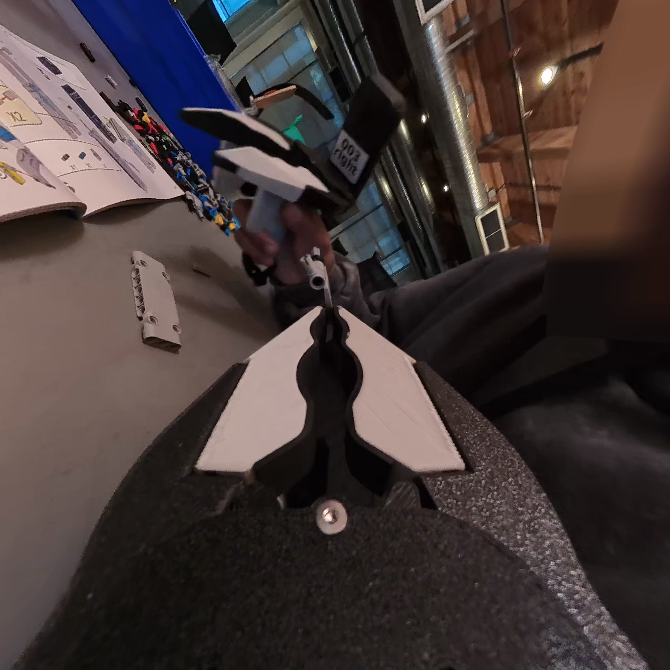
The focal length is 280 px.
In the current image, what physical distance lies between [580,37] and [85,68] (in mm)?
3778

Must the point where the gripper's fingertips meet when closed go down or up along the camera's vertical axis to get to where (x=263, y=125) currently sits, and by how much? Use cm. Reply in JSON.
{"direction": "up", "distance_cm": 15.6}

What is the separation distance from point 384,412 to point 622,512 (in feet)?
0.76

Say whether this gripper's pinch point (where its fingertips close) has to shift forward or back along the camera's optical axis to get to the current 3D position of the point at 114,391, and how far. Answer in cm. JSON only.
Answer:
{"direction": "back", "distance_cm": 2.2}

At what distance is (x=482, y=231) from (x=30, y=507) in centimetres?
445.2

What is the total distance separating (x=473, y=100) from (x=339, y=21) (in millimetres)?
3001

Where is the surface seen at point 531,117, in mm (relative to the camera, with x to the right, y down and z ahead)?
(2181, -2422, 3124)

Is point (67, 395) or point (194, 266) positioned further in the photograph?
point (194, 266)

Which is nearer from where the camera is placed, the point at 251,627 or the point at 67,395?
the point at 251,627

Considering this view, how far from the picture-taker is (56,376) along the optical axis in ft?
0.37

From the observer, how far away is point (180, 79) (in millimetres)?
398

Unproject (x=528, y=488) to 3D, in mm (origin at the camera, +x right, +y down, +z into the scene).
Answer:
(41, 33, 60)

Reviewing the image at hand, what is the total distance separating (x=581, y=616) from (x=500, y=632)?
0.62 inches

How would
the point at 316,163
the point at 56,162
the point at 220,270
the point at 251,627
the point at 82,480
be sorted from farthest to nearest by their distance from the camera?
the point at 220,270 → the point at 316,163 → the point at 56,162 → the point at 82,480 → the point at 251,627

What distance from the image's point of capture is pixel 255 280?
0.32m

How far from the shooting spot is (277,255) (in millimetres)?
306

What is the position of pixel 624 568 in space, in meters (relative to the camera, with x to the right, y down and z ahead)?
(0.181, 0.146, 0.175)

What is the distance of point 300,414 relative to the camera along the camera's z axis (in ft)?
0.25

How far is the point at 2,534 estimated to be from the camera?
0.08 m

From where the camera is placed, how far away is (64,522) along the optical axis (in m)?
0.09

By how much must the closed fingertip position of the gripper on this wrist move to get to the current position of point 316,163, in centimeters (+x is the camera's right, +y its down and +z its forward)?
(-1.7, -14.0, 10.1)

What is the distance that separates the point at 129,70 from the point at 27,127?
0.36m

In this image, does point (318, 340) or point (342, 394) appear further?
point (342, 394)

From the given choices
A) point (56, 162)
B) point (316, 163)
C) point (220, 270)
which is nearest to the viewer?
point (56, 162)

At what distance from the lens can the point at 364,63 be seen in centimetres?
462.2

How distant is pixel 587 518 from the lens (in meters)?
0.20

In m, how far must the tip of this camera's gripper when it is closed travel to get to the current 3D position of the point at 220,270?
0.22
